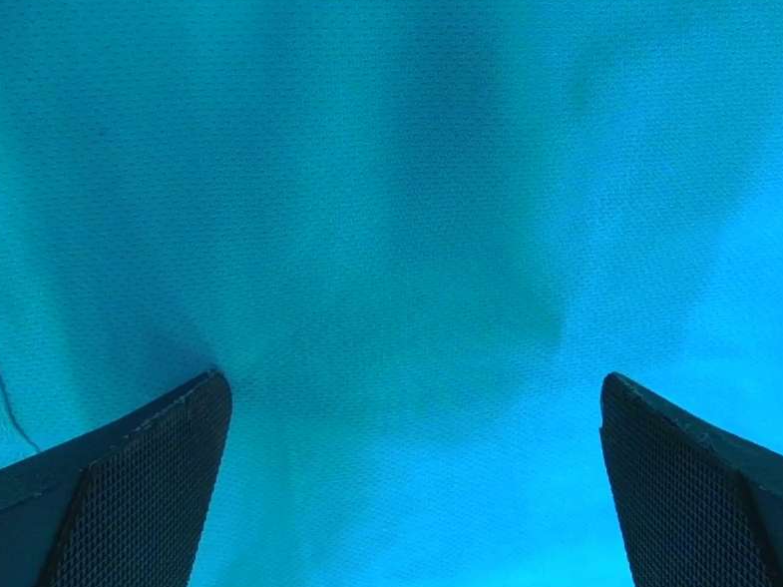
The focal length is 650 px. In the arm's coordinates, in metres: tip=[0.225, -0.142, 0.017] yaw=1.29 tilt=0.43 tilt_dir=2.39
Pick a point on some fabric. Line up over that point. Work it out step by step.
Fabric: pixel (427, 177)
Where the gripper would land: (403, 359)
Gap right in the image ≈ 0.004 m
Gap up in the image ≈ 0.046 m
Image right, in the arm's axes = (cos(yaw), sin(yaw)) = (cos(1.29), sin(1.29)) = (0.277, 0.961)
Image up, in the arm's axes = (-sin(yaw), cos(yaw)) = (-0.961, 0.277)
Move = gap right * image right + gap up * image up = 0.004 * (0.277, 0.961) + 0.046 * (-0.961, 0.277) = (-0.043, 0.017) m
Goal = tip + move = (0.225, -0.142) + (-0.043, 0.017) = (0.182, -0.125) m
Distance to move = sqrt((-0.043)^2 + 0.017^2) = 0.046 m
Lined up before the move (within 0.02 m)? 0.046 >= 0.02, so no
